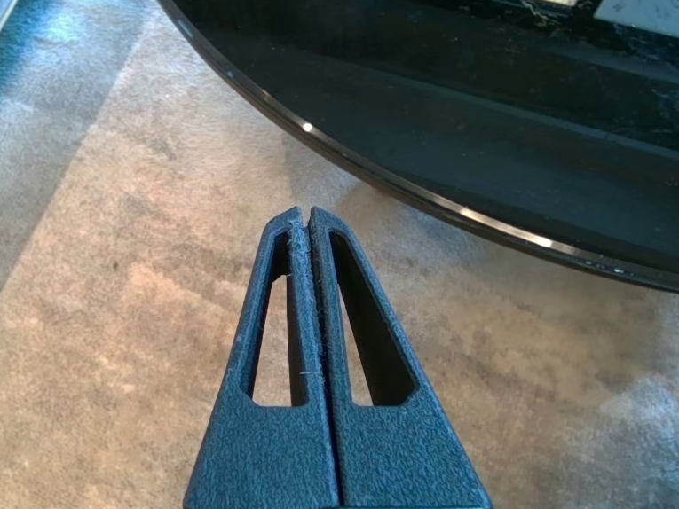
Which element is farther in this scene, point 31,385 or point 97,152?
point 97,152

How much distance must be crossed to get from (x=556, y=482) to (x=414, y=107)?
0.540 metres

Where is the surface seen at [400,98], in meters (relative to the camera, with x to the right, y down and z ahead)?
(0.032, -0.086, 0.319)

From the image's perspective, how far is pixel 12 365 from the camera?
67.8 centimetres

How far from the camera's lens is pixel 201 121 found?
2.646 ft

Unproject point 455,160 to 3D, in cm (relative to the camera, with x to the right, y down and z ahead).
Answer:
(5.9, -4.9, 30.6)

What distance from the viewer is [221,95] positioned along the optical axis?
820mm

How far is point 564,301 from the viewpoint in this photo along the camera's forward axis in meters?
0.742

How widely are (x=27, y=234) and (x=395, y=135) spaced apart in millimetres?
642

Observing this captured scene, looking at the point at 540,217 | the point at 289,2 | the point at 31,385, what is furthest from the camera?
the point at 31,385

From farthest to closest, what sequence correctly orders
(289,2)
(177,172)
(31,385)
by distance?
(177,172)
(31,385)
(289,2)

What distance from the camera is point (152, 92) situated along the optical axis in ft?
2.698

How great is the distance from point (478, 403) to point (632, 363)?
0.187 meters

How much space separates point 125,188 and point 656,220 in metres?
0.662

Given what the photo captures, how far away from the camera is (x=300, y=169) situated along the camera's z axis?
30.86 inches

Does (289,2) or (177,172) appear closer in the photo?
(289,2)

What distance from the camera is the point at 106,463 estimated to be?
2.106 ft

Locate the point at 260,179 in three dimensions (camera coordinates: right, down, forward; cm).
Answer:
(-11.1, -10.4, 77.7)

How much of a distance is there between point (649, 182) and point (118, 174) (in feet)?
2.209

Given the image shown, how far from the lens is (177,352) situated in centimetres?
69.7

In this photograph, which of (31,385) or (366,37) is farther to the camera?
(31,385)

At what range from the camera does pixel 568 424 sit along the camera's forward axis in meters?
0.697

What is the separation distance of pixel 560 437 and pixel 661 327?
185 millimetres
